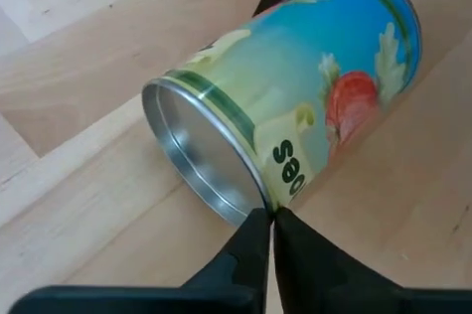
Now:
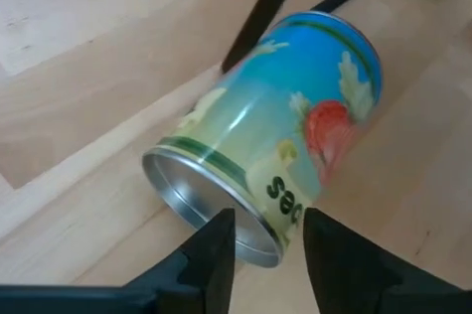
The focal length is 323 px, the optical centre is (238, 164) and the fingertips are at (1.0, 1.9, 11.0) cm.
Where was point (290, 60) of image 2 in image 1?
[329, 16]
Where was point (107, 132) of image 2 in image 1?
[130, 99]
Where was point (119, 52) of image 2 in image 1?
[140, 17]
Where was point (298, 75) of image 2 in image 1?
[334, 35]
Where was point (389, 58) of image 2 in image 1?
[427, 21]
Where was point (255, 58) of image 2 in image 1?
[291, 5]
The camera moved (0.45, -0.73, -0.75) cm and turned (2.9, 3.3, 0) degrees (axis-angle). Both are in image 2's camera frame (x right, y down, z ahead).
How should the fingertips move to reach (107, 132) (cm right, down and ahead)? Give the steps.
In image 1: (130, 99)
Lens distortion: small
With the camera's turn undone = (130, 99) rotated by (-2.9, -3.3, 0) degrees = (110, 115)
Shift in y = 115 − 132 = -17 px
Pixels from centre = 115 − 164 = -49 px
Depth = (focal length × move down − pixels from centre × move ahead) / shift = (323 × (-0.73) − (-49) × (-0.75)) / (-17) = (-235.79 − 36.75) / (-17) = -272.54 / (-17) = 16.0 cm
Right of the camera = (x − centre x) × depth / focal length = (107 − 238) × 16.0 / 323 = -6.5 cm
Down from the camera = (y − centre y) × depth / focal length = (132 − 164) × 16.0 / 323 = -1.6 cm
From the fingertips = (right, down, depth) − fingertips = (-6.5, -1.6, 16.0) − (1.0, 1.9, 11.0) = (-7.5, -3.5, 5.0) cm
Between the fingers? no
